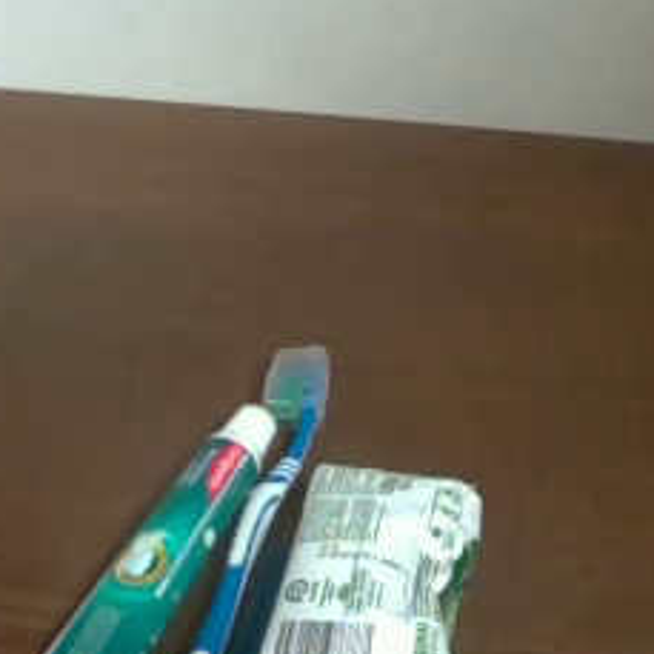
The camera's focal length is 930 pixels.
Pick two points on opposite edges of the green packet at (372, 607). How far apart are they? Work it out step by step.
Real span ~ 4.8 cm
Edges: (278, 599), (451, 614)
Span in the image = sqrt((451 - 278)**2 + (614 - 599)**2) = 174 px
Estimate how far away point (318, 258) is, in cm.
47.0
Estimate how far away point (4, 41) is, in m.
0.593
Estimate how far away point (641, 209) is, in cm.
56.0
